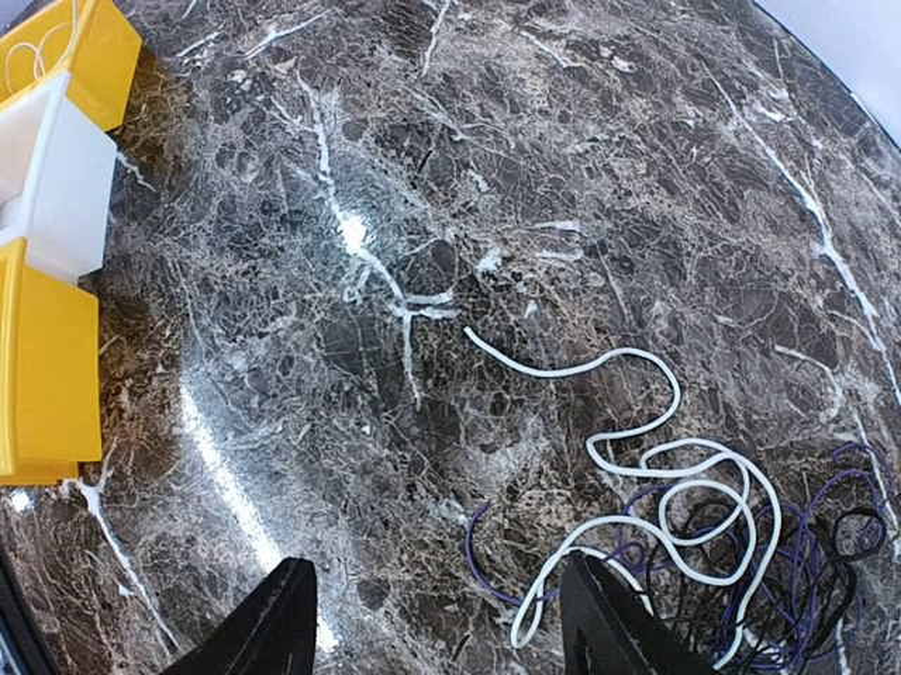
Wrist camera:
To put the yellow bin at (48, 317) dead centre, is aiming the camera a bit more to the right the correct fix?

no

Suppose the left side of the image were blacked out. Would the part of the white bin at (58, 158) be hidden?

yes

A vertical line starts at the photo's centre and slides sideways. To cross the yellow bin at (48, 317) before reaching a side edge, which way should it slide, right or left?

left

